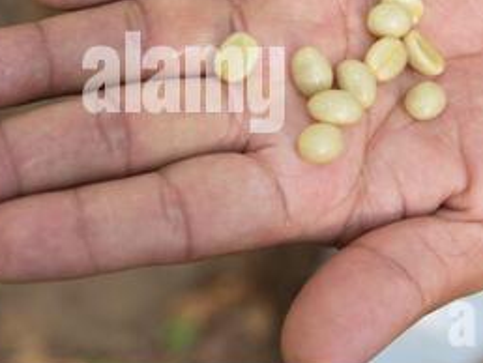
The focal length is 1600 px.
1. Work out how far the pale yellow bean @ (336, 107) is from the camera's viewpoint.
37.8 centimeters
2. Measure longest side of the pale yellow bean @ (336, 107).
1.3 centimeters
